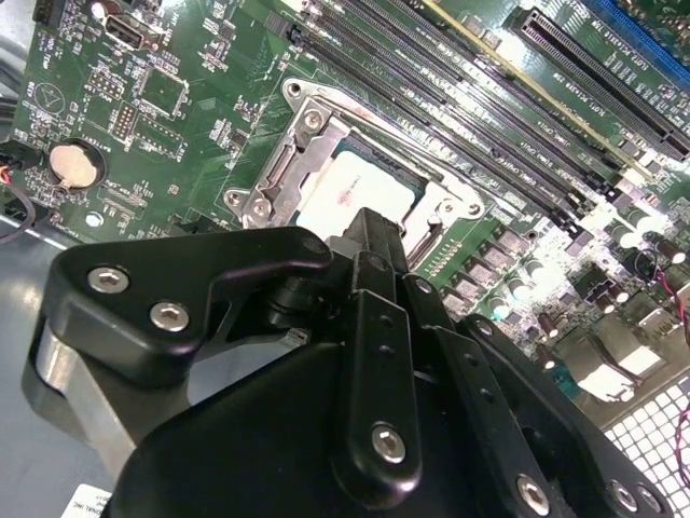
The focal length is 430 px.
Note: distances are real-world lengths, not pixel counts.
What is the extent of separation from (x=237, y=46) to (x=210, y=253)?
0.114 metres

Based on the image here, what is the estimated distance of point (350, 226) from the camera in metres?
0.159

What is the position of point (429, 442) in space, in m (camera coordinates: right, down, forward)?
(0.015, 0.033, 0.076)

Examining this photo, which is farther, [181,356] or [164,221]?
[164,221]

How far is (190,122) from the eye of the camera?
0.182 metres

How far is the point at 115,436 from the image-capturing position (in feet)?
0.206

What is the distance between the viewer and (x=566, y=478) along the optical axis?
0.086 meters

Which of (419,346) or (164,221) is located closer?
(419,346)

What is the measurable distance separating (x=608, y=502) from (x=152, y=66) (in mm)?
199

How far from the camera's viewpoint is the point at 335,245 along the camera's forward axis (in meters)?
0.129

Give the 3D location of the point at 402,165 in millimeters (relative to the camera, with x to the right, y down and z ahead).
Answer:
(26, -39, 185)

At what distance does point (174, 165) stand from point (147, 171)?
0.013m

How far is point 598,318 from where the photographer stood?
22.7 cm

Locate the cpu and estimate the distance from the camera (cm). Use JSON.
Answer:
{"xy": [350, 194], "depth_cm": 18.7}

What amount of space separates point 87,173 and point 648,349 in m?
0.271

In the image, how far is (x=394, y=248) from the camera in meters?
0.142

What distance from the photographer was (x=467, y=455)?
73 millimetres
